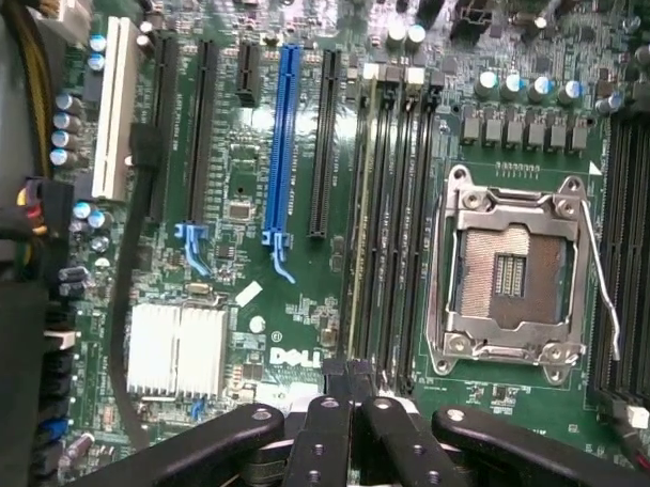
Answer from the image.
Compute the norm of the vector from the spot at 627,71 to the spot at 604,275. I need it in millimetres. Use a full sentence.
The segment joining the spot at 627,71 and the spot at 604,275 has a length of 103 mm.
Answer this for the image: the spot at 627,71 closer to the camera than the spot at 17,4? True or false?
False.
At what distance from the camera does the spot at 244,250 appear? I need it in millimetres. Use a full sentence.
From the viewpoint of this photo, the spot at 244,250 is 210 mm away.
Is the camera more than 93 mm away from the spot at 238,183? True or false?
True.
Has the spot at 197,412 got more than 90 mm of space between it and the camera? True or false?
True.
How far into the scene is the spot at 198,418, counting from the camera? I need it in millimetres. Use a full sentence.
The camera sees the spot at 198,418 at a depth of 209 mm.
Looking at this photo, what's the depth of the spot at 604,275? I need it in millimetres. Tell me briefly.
The spot at 604,275 sits 204 mm from the camera.
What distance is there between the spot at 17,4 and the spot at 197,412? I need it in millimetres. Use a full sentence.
From the spot at 17,4 to the spot at 197,412 it is 201 mm.
